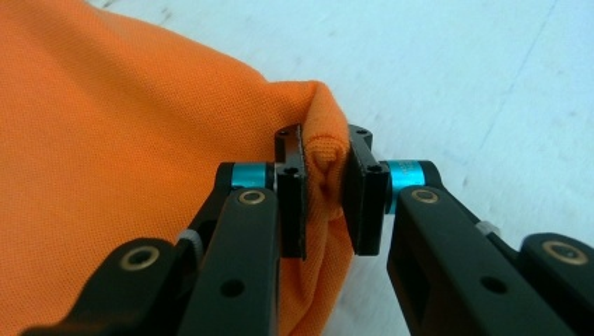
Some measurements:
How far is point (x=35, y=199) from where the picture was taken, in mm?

Looks like 109 millimeters.

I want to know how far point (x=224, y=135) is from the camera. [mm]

Somewhere near 110 millimeters.

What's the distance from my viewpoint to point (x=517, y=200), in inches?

Around 4.5 inches.

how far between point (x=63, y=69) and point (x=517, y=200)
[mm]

approx 186 millimeters

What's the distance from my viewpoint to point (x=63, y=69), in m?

Roughly 0.124 meters.

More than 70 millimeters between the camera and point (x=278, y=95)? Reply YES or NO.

YES

